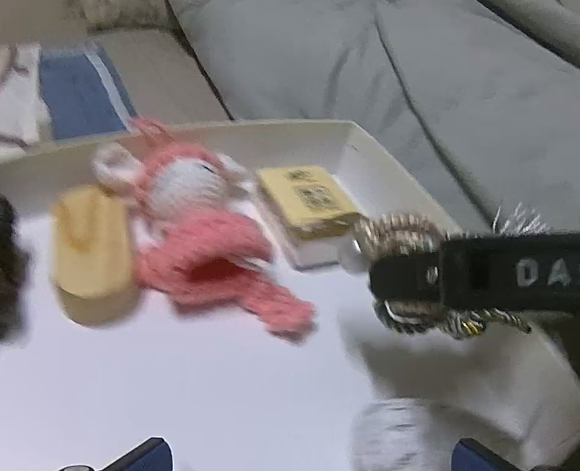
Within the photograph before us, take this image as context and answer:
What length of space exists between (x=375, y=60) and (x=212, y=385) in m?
0.297

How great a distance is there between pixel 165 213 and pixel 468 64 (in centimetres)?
25.6

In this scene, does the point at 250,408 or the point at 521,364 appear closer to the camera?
the point at 250,408

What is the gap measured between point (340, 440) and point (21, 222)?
234mm

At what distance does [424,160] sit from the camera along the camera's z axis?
1.044 ft

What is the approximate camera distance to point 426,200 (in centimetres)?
29.1

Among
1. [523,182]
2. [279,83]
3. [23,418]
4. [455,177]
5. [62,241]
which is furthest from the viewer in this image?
[279,83]

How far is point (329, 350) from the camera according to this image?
0.239 m

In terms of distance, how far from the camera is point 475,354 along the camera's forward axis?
0.254 m

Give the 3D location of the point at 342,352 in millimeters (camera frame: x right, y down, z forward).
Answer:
(28, 63, 240)

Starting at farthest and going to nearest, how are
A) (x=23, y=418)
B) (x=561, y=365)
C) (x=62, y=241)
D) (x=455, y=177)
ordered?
(x=455, y=177) > (x=62, y=241) > (x=561, y=365) > (x=23, y=418)

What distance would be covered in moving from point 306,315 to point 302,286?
0.036 metres

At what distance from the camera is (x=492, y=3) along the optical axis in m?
0.534

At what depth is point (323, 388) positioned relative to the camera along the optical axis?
221 millimetres

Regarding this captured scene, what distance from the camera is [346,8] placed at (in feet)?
1.451

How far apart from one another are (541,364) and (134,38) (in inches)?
24.74

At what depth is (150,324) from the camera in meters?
0.227

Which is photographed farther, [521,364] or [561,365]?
[521,364]

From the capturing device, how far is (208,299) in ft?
0.767

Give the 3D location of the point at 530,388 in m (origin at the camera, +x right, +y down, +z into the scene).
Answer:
(0.137, 0.081, 0.223)

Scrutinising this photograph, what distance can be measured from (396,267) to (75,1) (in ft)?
2.529

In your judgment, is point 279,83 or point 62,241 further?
point 279,83

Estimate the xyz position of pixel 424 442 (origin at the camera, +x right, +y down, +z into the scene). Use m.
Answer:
(0.055, 0.082, 0.165)
